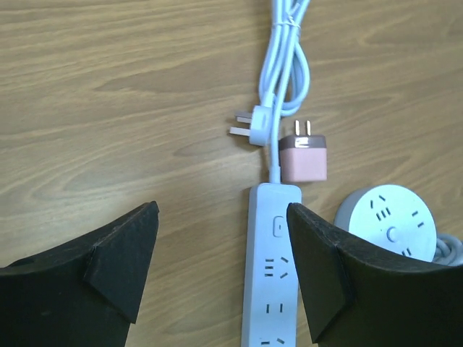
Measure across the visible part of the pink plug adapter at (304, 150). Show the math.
Actual size ≈ 4.6 cm
Endpoints: (279, 152), (326, 150)
Apparent size = √((326 − 279)² + (152 − 150)²) = 47 px
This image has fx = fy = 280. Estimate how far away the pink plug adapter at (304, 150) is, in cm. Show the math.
Depth = focal length × actual size / apparent size = 280 × 4.6 / 47 = 27.4 cm
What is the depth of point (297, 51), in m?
0.267
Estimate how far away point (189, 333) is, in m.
0.250
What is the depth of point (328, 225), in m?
0.109
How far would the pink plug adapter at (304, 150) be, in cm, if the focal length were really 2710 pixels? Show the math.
Depth = focal length × actual size / apparent size = 2710 × 4.6 / 47 = 265.2 cm
